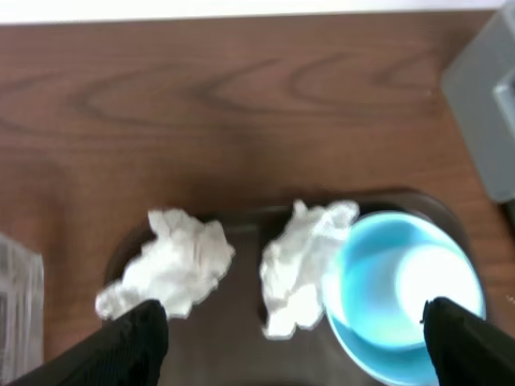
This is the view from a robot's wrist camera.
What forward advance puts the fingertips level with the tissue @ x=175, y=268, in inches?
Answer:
Roughly 4.7in
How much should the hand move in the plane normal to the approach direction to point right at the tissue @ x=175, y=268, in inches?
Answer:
3.1in to the left / 3.1in down
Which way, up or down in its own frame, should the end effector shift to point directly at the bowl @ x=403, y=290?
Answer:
Down
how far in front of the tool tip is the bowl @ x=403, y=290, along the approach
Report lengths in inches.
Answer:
Roughly 3.5in
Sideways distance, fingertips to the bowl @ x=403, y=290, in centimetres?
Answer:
6.7cm to the right
